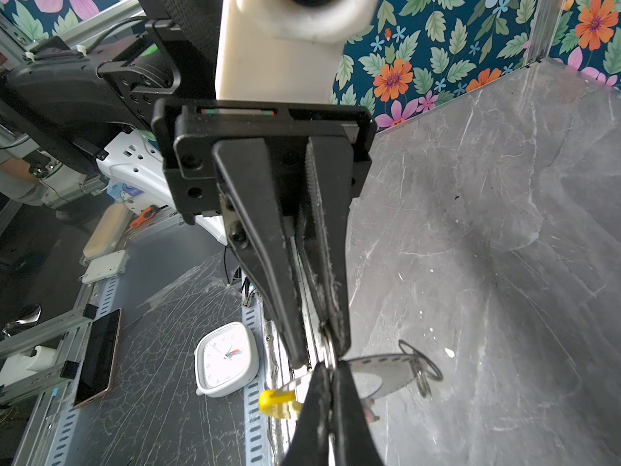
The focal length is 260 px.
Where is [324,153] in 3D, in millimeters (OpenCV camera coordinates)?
(6, -31, 108)

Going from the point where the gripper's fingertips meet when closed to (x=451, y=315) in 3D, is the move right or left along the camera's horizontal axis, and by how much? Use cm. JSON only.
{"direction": "right", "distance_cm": 20.5}

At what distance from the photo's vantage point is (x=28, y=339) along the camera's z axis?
0.655 metres

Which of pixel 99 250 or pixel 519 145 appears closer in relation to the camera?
pixel 519 145

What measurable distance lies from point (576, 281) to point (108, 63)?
565mm

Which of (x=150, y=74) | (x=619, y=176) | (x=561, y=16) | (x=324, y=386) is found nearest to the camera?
(x=324, y=386)

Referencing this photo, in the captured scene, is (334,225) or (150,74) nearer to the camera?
(334,225)

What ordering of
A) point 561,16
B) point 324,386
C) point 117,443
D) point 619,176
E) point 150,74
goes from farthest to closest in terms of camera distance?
1. point 561,16
2. point 117,443
3. point 619,176
4. point 150,74
5. point 324,386

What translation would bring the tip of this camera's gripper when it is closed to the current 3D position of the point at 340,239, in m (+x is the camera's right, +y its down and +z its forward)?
(0.006, -0.045, 0.004)

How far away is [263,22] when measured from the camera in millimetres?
69

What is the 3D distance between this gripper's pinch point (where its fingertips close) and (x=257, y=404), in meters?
0.384

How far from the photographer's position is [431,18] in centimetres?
55.2

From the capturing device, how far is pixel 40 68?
22.2 centimetres

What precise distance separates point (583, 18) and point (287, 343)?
86.5cm

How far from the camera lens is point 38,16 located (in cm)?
45.4

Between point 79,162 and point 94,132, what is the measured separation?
1.57 inches

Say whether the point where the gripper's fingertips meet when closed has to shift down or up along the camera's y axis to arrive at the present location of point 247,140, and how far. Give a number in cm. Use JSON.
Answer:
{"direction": "up", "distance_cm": 8.1}

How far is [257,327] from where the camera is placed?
1.582 feet

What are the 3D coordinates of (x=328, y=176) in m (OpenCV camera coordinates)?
(0.008, -0.022, 0.106)

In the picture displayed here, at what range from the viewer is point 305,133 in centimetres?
11.0

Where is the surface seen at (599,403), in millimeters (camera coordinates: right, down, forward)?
(329, 183, 277)

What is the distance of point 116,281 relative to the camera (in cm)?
68.5

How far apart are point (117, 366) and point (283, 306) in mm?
629

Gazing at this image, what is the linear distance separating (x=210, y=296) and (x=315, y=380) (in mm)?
524

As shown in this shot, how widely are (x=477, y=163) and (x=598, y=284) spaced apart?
10.51 inches

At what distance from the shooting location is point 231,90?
0.360ft

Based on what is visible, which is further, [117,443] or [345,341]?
[117,443]
